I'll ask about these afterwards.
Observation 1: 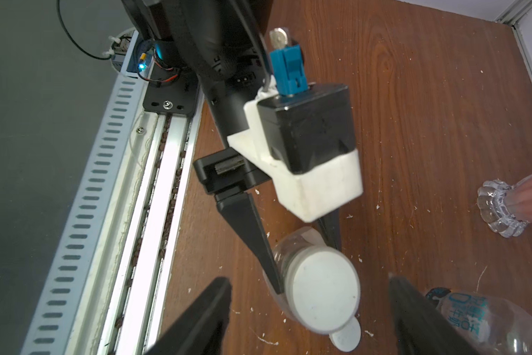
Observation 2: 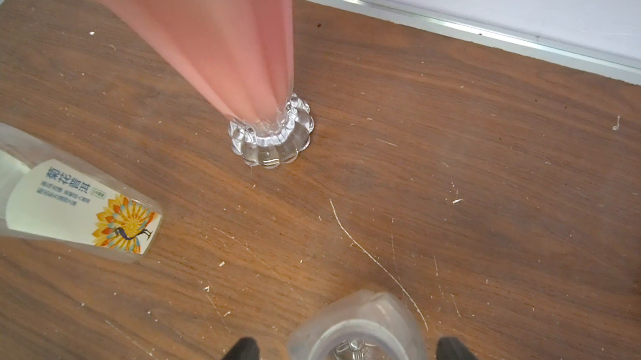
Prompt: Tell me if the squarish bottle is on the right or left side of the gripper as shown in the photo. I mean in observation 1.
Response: Right

